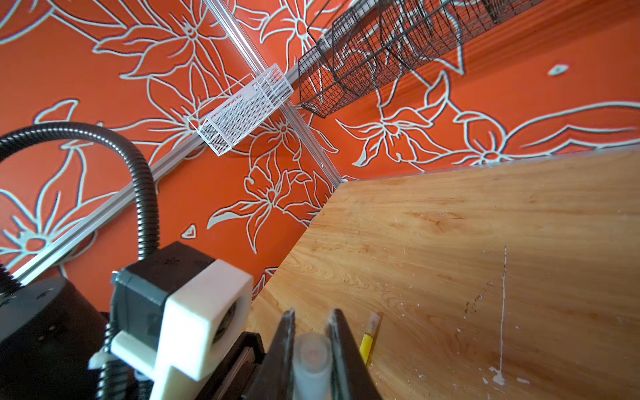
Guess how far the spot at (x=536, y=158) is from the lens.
approx. 0.428 meters
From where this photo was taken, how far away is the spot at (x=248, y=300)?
approx. 0.107 meters
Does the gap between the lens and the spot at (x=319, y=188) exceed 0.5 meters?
yes
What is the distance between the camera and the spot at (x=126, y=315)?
approx. 0.091 meters
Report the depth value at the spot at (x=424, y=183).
approx. 0.562 meters
